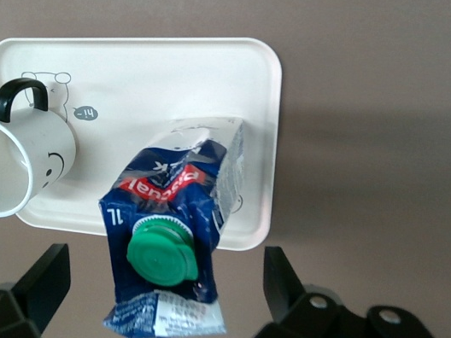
Does this frame include the milk? -> yes
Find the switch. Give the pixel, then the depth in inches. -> not found
